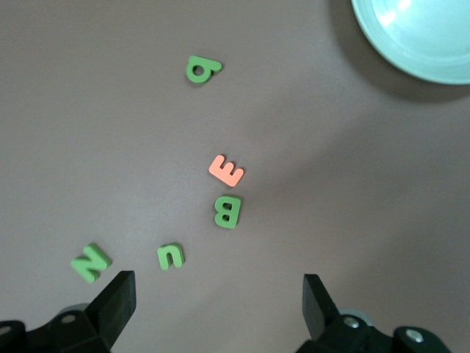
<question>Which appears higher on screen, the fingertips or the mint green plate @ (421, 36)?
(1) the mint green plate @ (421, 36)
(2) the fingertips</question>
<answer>1</answer>
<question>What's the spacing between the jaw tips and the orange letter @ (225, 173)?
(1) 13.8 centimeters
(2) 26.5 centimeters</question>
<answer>1</answer>
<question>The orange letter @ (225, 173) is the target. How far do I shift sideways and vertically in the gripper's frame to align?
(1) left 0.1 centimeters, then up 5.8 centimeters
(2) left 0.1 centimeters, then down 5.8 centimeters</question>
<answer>1</answer>
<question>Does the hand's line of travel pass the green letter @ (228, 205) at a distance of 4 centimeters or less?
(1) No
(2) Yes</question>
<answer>2</answer>
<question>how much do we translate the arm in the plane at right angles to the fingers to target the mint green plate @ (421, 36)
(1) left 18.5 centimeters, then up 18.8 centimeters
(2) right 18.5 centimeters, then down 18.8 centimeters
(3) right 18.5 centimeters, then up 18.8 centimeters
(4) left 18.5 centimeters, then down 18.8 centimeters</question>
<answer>3</answer>
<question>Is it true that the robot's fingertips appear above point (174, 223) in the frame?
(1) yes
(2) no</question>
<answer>2</answer>
